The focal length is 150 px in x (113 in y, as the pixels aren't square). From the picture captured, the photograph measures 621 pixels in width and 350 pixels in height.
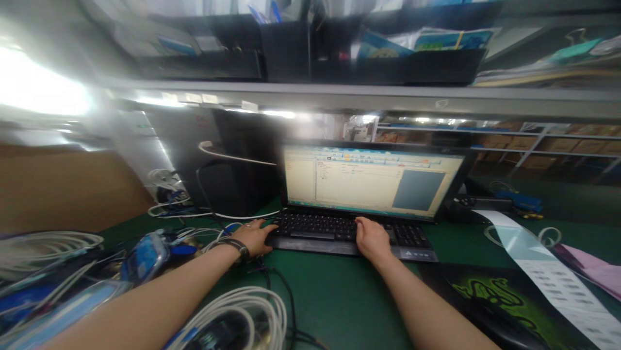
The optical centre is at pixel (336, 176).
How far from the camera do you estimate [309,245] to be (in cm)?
38.6

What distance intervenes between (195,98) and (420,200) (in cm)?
80.7

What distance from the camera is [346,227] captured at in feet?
1.423

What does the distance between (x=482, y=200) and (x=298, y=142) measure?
0.598 metres

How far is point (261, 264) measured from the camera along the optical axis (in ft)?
1.114

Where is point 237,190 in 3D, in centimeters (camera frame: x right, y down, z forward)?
(-28.8, 5.3, 44.7)

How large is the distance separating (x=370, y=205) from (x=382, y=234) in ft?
0.355

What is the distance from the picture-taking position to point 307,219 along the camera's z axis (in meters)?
0.463

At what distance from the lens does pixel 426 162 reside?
1.129ft

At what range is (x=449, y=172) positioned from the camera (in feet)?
1.136

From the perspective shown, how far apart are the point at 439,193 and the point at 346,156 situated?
25.8 cm

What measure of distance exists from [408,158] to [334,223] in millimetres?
307

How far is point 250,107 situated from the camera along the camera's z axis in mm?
333

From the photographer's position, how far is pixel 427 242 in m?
0.392

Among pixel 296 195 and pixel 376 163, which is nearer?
pixel 376 163

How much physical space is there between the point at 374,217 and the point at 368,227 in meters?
0.125

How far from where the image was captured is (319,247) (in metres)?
0.382

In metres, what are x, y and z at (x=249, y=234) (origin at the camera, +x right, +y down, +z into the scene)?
(-0.188, 0.165, 0.331)

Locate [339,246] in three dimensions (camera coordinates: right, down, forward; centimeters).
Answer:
(0.7, 23.4, 38.3)
